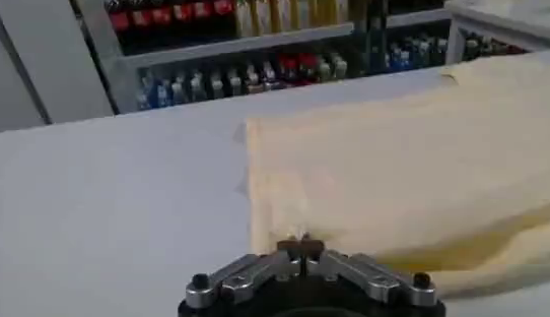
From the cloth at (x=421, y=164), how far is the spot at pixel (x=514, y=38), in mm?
717 mm.
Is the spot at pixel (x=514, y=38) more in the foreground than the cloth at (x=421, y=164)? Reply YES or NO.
NO.
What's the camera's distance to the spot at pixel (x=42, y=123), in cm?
188.8 cm.
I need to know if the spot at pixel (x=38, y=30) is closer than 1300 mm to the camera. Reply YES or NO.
NO.
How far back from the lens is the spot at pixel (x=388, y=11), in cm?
124.4 cm.
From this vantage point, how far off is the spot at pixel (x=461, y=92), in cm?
48.8 cm.
